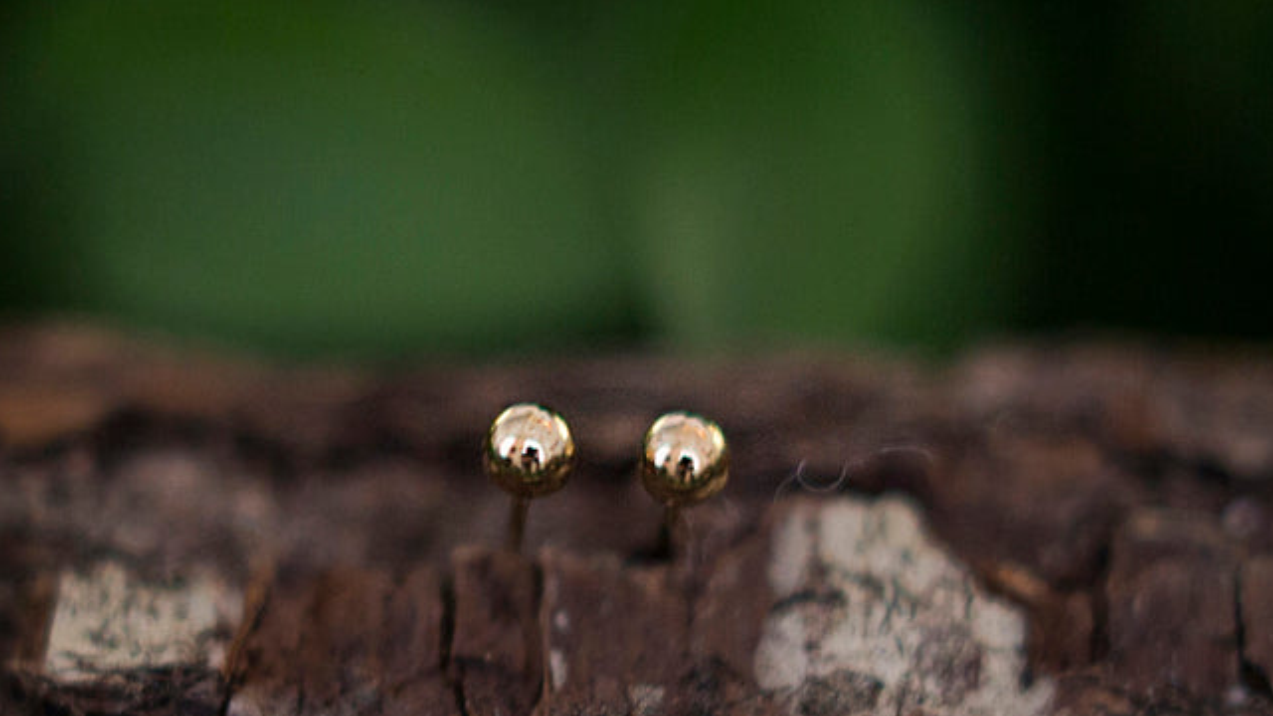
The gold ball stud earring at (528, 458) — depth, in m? 0.131
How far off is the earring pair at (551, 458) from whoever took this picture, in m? 0.132
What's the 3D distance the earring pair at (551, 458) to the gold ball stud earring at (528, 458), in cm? 0.1
